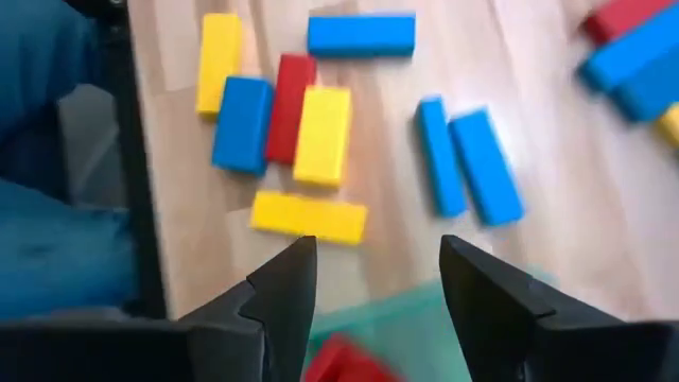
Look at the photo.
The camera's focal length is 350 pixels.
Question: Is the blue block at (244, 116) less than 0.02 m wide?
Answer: no

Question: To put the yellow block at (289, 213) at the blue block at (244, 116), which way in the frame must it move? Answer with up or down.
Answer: up

